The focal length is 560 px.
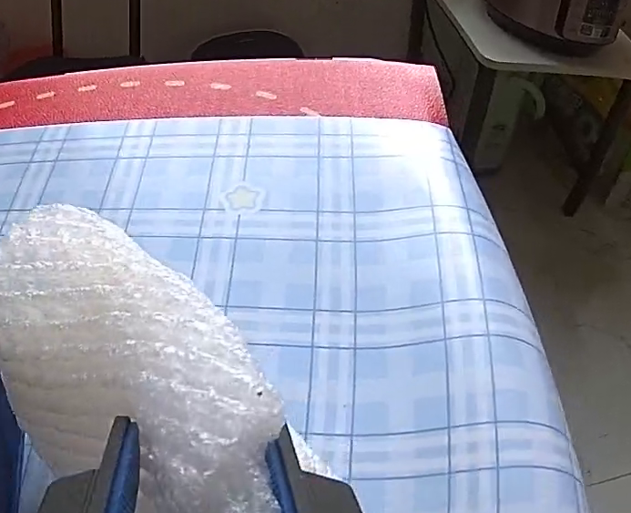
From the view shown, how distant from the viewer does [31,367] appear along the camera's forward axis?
0.123 metres

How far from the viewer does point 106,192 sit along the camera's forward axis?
0.841 ft

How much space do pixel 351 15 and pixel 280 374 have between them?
115.6 centimetres

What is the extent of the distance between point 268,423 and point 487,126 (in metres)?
1.147

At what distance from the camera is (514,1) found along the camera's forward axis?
2.736 feet

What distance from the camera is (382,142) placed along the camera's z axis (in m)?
0.275

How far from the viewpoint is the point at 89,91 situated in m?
0.305

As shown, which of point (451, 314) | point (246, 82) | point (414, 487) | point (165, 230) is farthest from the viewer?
point (246, 82)

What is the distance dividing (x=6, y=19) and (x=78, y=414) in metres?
1.212

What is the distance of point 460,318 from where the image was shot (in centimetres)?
21.3

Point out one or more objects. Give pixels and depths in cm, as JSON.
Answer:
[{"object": "blue checked table", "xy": [380, 275], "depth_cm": 22.7}]

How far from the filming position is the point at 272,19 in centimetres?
117.2

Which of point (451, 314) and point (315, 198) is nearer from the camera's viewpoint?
point (451, 314)

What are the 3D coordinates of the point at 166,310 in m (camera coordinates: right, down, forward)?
(-0.034, 0.012, 0.124)

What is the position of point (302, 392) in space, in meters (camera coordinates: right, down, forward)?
(-0.004, 0.049, 0.199)

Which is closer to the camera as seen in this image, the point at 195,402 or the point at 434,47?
the point at 195,402

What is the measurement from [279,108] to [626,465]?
982 millimetres

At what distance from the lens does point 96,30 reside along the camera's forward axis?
1094 mm
